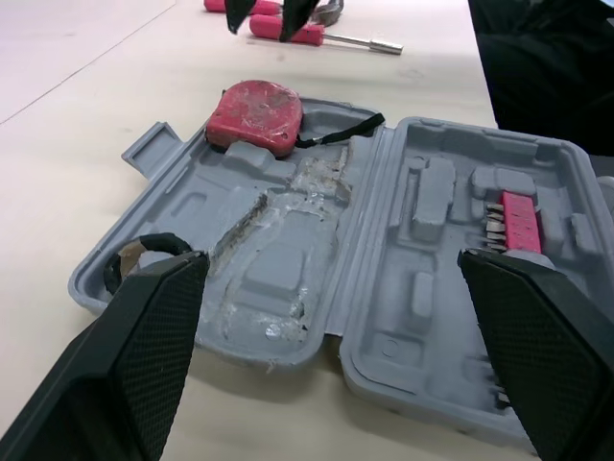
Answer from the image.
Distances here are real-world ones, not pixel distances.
[INFO] dist the point at (x=459, y=200) to the point at (x=235, y=342): 0.15 m
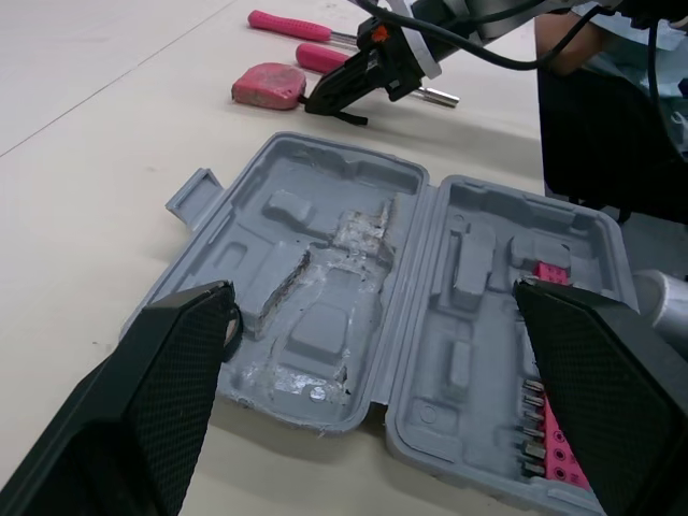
[INFO] dist the point at (x=406, y=271) to the point at (x=294, y=244): 0.07 m
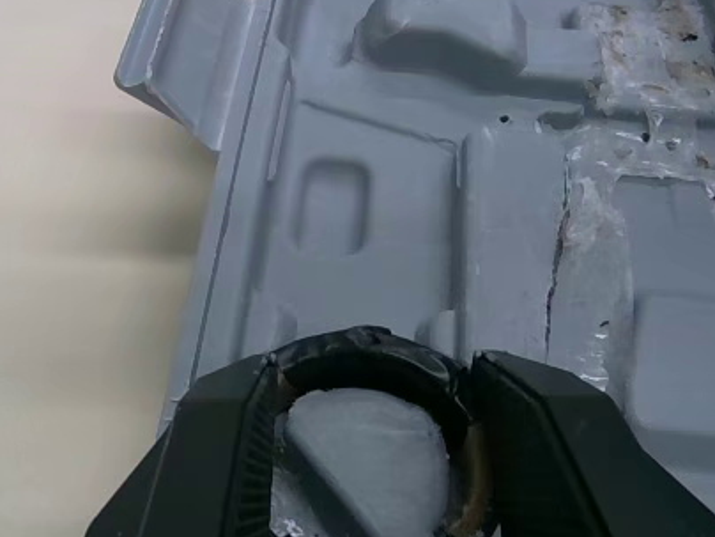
[INFO] dist the point at (x=331, y=364) to the point at (x=445, y=509): 0.03 m
